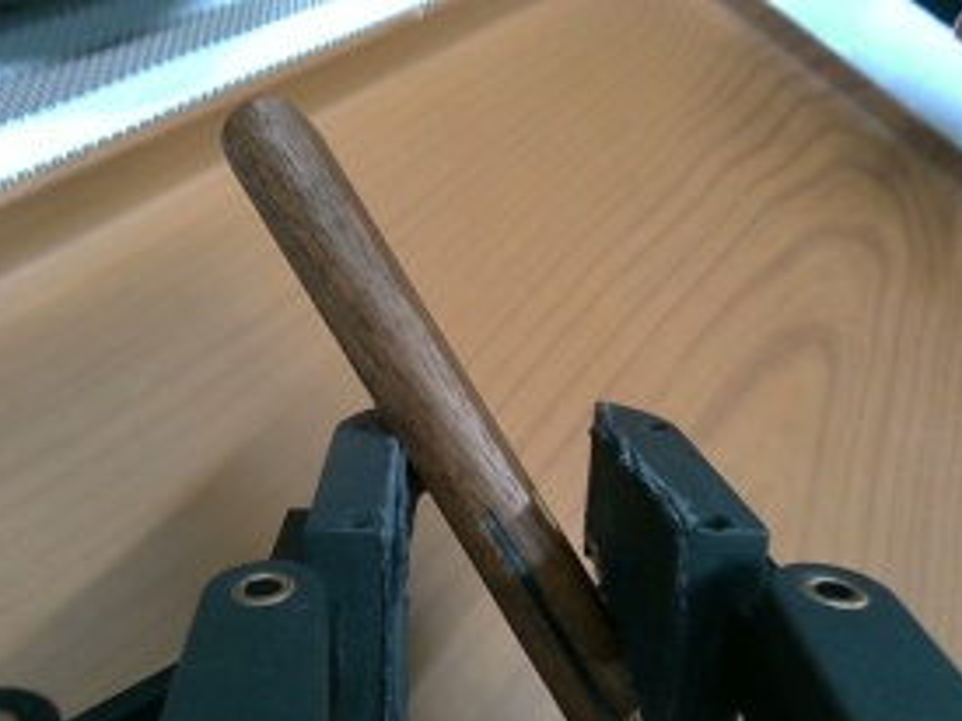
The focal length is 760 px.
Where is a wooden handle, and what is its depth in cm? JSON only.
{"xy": [306, 201], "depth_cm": 8.6}
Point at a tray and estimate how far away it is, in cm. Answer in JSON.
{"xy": [19, 411], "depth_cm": 11.8}
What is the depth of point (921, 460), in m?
0.204
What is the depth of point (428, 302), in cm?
16.4
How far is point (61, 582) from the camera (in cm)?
10.8
